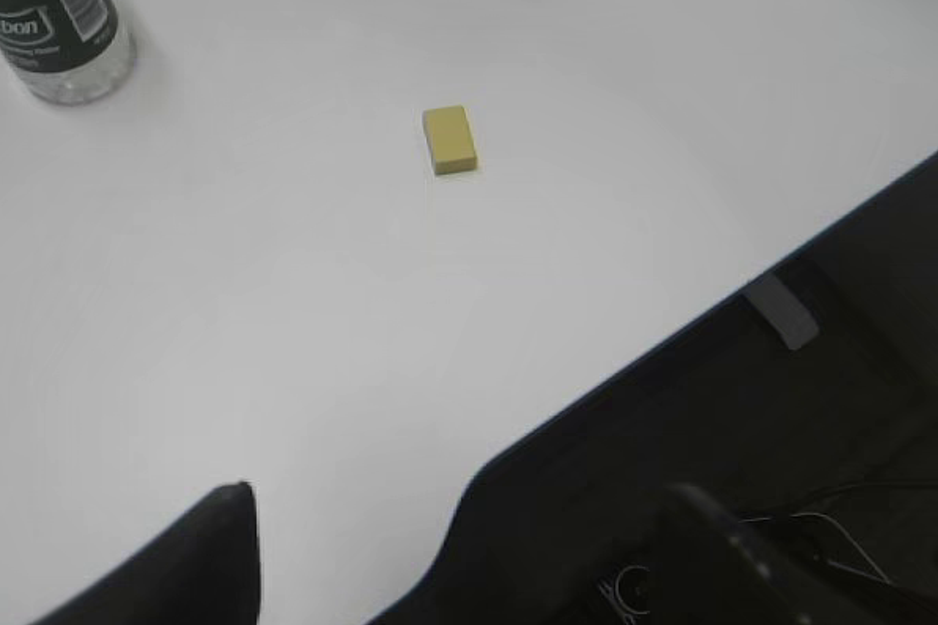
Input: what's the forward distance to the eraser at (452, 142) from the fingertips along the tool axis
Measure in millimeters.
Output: Roughly 285 mm
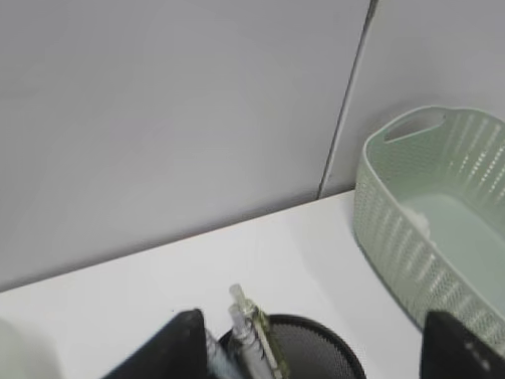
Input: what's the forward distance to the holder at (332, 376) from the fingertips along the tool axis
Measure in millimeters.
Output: Roughly 121 mm
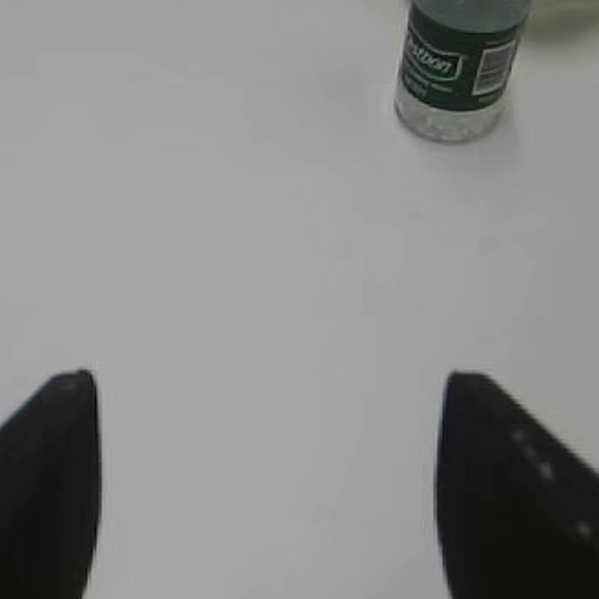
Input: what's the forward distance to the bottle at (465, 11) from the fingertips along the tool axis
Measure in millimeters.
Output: Roughly 335 mm
